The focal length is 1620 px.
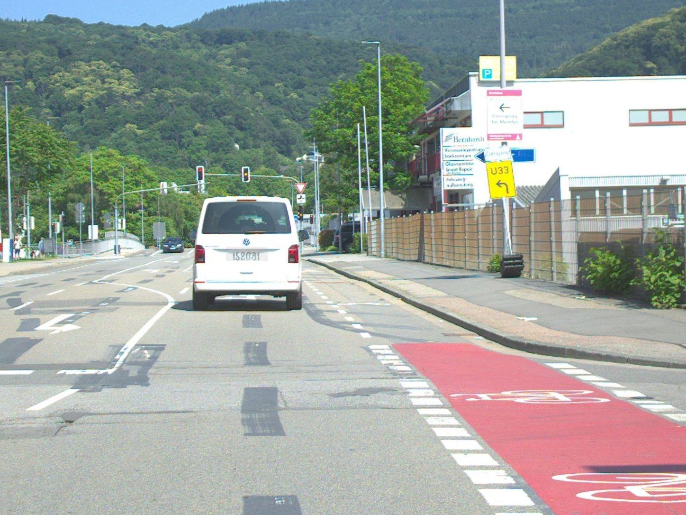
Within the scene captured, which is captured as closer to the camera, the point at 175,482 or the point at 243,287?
the point at 175,482

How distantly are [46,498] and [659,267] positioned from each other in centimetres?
1596

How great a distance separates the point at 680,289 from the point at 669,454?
42.1 feet

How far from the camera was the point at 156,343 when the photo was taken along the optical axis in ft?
66.9

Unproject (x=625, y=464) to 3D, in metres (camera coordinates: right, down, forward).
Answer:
(1.73, 1.26, 10.03)

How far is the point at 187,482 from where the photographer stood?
9364 millimetres

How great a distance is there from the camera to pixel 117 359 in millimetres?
18272

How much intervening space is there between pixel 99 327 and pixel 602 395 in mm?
10881

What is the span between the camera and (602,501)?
862 centimetres

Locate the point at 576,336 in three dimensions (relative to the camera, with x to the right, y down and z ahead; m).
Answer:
(2.83, 0.95, 19.81)

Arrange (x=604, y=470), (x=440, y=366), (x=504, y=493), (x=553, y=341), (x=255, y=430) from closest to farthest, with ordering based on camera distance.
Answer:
(x=504, y=493) → (x=604, y=470) → (x=255, y=430) → (x=440, y=366) → (x=553, y=341)

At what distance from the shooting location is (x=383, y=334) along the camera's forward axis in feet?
72.5

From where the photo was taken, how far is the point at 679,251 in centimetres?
2360

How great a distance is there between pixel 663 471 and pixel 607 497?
3.37ft

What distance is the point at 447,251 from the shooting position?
2081 inches

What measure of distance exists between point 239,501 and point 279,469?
4.06ft

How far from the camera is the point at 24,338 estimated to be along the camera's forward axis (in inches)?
840

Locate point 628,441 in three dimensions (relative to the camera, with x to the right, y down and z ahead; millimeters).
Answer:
(1950, 1244, 11133)

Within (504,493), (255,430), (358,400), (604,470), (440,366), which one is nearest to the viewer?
(504,493)

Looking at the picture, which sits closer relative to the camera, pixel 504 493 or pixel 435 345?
pixel 504 493

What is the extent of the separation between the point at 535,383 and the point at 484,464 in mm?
5219

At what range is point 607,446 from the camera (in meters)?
10.9

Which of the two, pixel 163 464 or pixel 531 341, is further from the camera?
pixel 531 341
